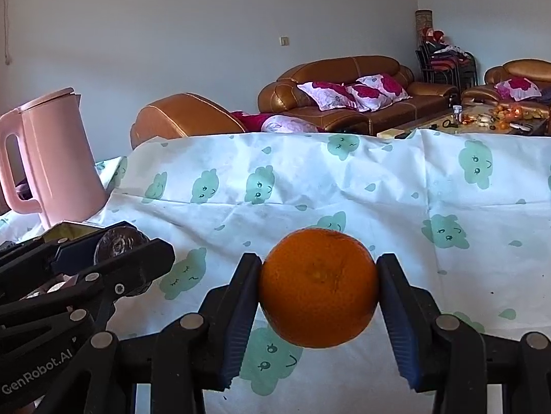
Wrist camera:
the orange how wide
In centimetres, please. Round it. About 4 centimeters.
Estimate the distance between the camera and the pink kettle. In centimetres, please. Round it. About 39 centimeters.
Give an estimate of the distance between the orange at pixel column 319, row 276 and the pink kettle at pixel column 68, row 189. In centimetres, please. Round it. About 49 centimeters.
